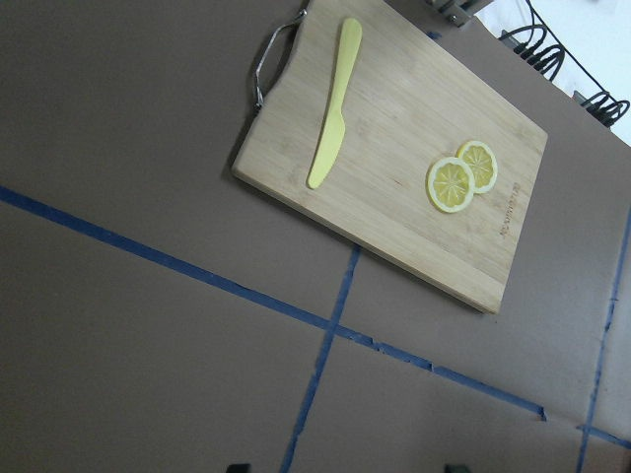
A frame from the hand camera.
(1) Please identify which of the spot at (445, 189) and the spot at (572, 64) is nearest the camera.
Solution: spot at (445, 189)
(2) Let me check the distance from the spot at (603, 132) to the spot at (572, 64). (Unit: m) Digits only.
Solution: 0.141
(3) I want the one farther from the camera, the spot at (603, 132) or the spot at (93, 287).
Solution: spot at (603, 132)
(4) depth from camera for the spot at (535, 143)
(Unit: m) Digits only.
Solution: 0.561
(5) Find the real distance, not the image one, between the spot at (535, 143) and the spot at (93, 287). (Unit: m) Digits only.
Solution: 0.511
